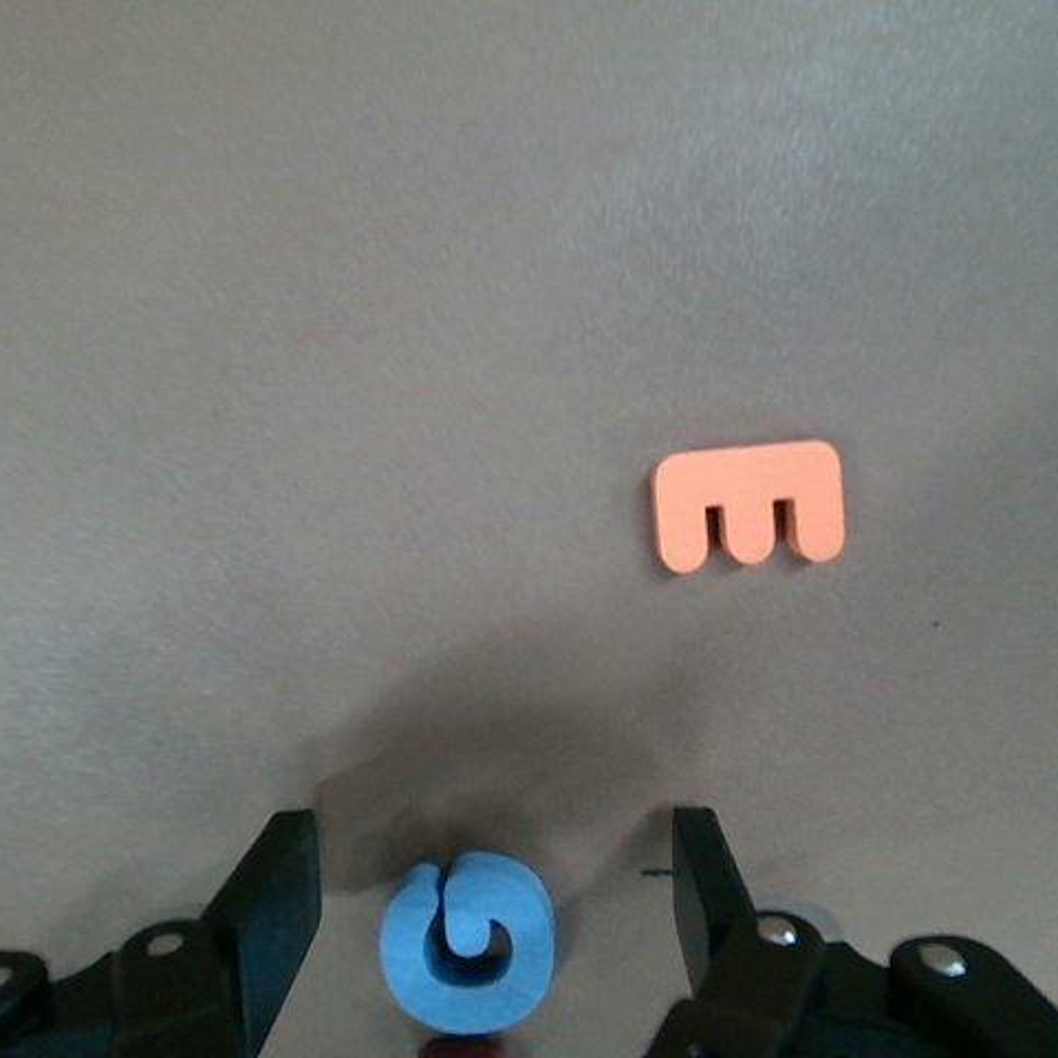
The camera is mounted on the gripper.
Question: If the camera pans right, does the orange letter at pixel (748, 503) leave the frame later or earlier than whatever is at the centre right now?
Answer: later

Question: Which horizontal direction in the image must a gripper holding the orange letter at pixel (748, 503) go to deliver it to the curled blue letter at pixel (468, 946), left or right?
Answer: left

